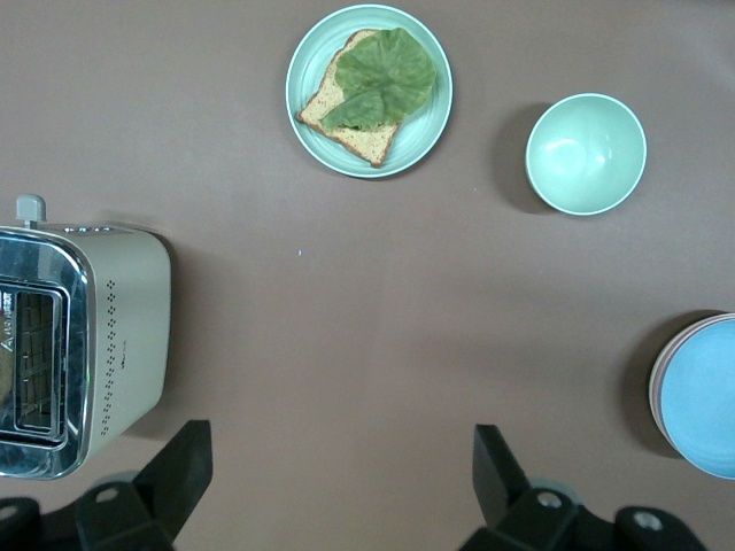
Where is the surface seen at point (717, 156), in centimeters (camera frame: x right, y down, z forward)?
(42.7, -15.3, 54.4)

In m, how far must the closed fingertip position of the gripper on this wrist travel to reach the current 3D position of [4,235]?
0.421

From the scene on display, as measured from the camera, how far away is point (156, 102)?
1.842 feet

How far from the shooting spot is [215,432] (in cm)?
61.6

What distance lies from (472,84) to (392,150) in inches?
5.03

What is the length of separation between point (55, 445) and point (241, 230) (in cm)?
30.7

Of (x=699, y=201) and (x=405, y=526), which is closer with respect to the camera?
(x=699, y=201)

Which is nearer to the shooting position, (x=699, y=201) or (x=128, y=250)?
(x=128, y=250)

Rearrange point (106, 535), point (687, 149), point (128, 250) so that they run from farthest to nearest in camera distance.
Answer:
point (687, 149) > point (128, 250) > point (106, 535)

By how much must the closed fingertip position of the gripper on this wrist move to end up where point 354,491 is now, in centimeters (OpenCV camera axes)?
(-1.3, 23.3, 45.4)

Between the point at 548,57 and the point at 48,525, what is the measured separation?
617 millimetres

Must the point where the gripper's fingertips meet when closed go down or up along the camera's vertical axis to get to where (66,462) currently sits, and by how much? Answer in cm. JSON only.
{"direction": "down", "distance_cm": 12.2}

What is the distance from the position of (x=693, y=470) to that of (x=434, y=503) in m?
0.350

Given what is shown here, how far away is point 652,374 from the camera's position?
55.9cm

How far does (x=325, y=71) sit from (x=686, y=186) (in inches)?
18.42

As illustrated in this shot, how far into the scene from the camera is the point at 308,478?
2.030ft

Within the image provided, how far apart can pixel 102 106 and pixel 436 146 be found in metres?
0.429

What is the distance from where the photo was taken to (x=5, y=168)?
579 mm

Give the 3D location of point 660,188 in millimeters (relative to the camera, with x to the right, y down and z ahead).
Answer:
(362, -115, 551)

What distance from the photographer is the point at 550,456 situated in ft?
1.970

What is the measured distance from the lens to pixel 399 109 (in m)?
0.524

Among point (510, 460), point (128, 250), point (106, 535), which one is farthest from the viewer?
point (128, 250)

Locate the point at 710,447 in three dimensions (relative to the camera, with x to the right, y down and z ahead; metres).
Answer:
(0.441, 0.217, 0.574)

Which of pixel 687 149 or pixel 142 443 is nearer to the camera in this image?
pixel 687 149

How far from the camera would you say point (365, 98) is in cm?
51.4

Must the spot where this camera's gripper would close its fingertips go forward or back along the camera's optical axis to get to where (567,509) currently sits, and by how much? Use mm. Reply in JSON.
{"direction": "back", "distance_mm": 63}

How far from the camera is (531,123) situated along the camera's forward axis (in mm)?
548
